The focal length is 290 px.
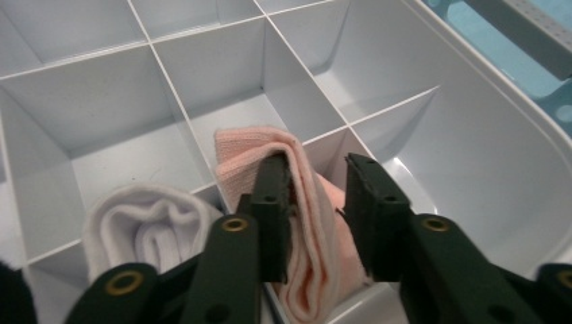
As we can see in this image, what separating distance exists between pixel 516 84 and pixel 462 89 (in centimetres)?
6.0

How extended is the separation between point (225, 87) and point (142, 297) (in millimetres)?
152

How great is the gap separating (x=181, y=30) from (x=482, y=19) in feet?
0.65

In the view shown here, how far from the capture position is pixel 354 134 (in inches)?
4.96

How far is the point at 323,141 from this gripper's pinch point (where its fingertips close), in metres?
0.02

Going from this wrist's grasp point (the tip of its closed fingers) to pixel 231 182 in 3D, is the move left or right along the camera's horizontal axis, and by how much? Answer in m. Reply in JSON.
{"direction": "left", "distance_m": 0.026}

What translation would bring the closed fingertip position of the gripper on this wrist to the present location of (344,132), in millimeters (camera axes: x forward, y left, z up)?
(16, -16, 20)

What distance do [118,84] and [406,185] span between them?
0.17m

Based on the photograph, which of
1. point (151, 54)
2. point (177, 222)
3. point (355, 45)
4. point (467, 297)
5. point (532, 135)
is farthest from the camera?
point (355, 45)

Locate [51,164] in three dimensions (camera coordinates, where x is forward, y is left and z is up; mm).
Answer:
(135, 109, -1)

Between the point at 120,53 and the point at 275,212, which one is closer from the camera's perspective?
the point at 275,212

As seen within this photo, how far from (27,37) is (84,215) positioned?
115 mm

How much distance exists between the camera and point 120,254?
73mm

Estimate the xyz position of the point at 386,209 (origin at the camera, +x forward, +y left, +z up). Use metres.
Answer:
(0.069, -0.023, -0.011)

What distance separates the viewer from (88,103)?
0.14m

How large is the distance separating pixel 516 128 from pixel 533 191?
27 mm

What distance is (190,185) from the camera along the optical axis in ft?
0.53

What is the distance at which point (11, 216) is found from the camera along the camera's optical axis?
14.2 cm

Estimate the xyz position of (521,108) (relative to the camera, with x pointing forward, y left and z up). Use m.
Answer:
(0.120, -0.097, 0.022)

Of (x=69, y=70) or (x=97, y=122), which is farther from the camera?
(x=97, y=122)

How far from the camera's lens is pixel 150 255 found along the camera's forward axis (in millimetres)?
79

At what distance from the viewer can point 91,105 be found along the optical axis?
0.14 metres

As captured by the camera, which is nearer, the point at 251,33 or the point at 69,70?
the point at 69,70

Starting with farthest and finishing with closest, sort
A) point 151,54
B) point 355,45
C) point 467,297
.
point 355,45, point 151,54, point 467,297

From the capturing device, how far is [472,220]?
153 mm

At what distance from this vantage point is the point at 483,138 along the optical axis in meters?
0.14

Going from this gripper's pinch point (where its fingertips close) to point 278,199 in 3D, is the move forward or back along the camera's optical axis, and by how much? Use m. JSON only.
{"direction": "back", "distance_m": 0.045}
